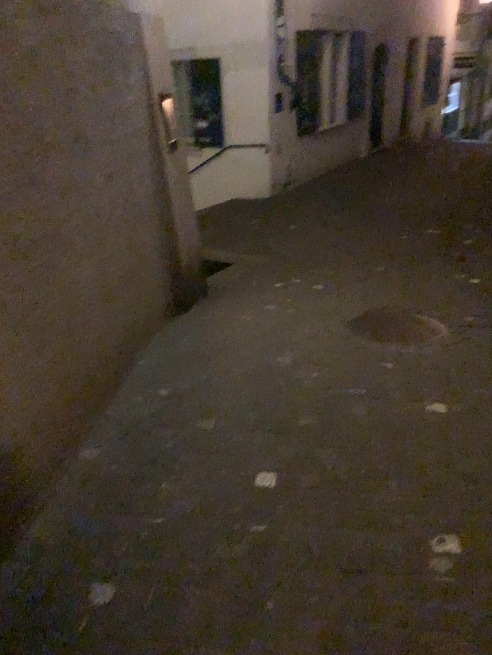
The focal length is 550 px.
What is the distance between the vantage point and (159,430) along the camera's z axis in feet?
8.92

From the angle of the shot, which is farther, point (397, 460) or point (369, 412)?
point (369, 412)

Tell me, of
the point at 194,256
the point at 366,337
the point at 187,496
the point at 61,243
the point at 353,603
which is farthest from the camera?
the point at 194,256

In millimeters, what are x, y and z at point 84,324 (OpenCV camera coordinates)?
(-788, 23, 2686)

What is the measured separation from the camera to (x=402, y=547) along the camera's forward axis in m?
1.95

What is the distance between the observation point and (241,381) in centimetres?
326

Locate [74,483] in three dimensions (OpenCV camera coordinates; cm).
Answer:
(-72, 69, 229)

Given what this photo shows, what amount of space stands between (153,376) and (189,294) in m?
1.50

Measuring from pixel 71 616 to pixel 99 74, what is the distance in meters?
2.58

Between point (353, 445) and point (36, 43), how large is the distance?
2187 mm

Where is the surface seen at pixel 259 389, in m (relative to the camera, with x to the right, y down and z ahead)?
(0.08, 0.40, 3.16)

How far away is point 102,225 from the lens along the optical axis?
2986 mm

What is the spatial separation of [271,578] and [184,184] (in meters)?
3.64

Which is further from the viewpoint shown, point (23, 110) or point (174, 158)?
point (174, 158)

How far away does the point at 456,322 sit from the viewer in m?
4.33

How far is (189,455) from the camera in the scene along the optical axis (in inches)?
98.3

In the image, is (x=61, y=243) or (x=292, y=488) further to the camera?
(x=61, y=243)

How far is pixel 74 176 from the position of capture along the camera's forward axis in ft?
8.41

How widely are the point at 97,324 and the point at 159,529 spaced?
4.03 feet

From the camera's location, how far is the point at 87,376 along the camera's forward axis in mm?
2705

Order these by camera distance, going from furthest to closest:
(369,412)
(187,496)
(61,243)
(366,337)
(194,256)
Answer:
(194,256) > (366,337) > (369,412) > (61,243) > (187,496)

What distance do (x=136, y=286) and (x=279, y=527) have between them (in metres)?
2.09

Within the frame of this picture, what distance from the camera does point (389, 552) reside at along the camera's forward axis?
1.92 metres
